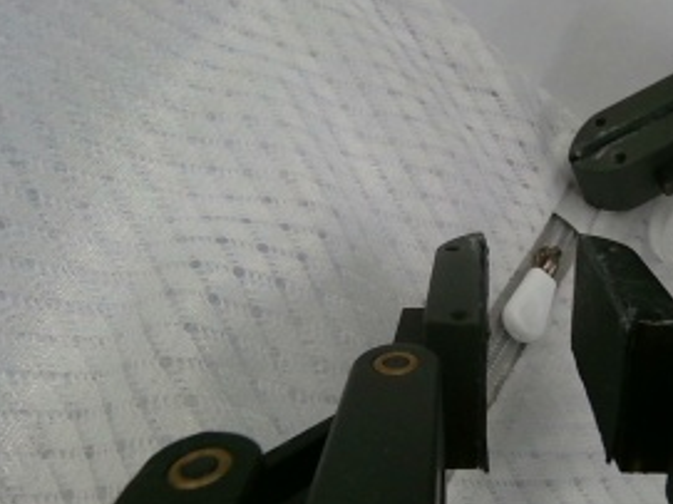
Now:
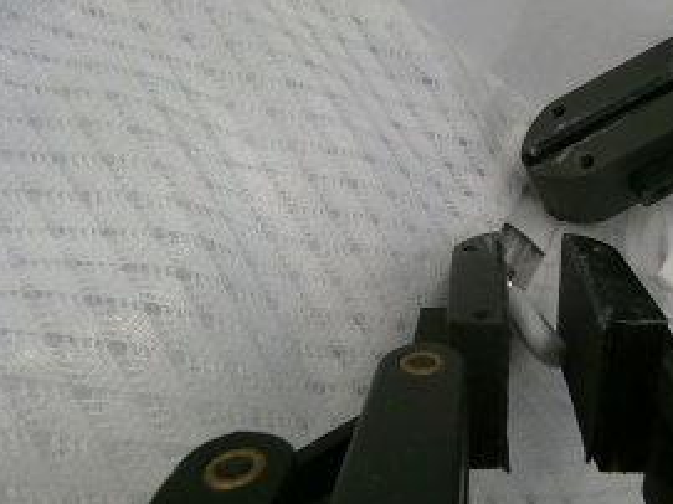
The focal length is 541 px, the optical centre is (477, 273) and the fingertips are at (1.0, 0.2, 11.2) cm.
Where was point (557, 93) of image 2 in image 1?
[598, 107]
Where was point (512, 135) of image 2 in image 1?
[559, 141]
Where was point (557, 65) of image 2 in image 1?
[597, 84]
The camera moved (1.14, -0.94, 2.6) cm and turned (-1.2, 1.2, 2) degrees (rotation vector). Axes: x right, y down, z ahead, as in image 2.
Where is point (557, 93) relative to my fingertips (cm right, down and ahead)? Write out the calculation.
Same point in image 1: (598, 107)
Lens distortion: small
With the camera's turn undone = (598, 107) rotated by (1.2, -1.2, -2) degrees = (581, 91)
Parallax in x = 581 − 557 = 24 px
Pixels from centre = 581 − 477 = 104 px
Depth = (focal length × move right − pixels from centre × move ahead) / parallax = (541 × 1.14 − 104 × 2.6) / 24 = (616.74 − 270.4) / 24 = 346.34 / 24 = 14.4 cm
Right of the camera = (x − centre x) × depth / focal length = (557 − 477) × 14.4 / 541 = 2.1 cm
Down from the camera = (y − centre y) × depth / focal length = (93 − 273) × 14.4 / 541 = -4.8 cm
From the fingertips = (right, down, depth) − fingertips = (2.1, -4.8, 14.4) − (1.0, 0.2, 11.2) = (1.1, -5.0, 3.2) cm
Would closing now pinch that exact spot? no
